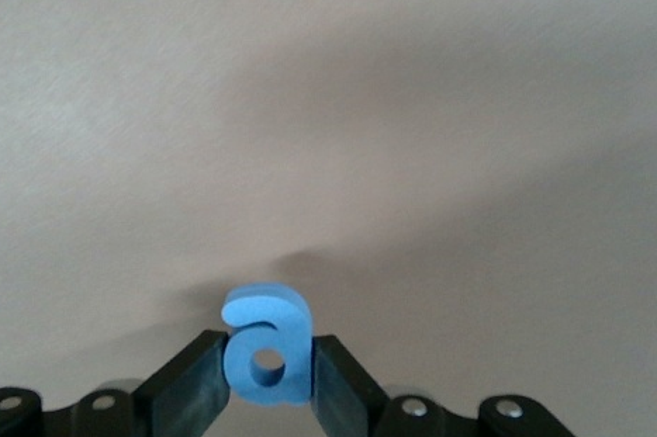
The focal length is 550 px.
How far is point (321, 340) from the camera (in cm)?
15.1
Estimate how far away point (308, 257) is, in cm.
17.8
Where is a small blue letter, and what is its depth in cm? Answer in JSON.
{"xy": [269, 315], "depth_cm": 14.2}
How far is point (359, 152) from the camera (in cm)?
17.3
